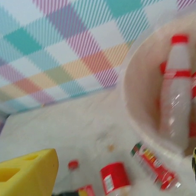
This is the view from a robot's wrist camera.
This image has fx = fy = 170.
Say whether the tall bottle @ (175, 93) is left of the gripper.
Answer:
Nope.
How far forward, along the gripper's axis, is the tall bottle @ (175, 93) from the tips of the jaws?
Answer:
About 0.191 m.
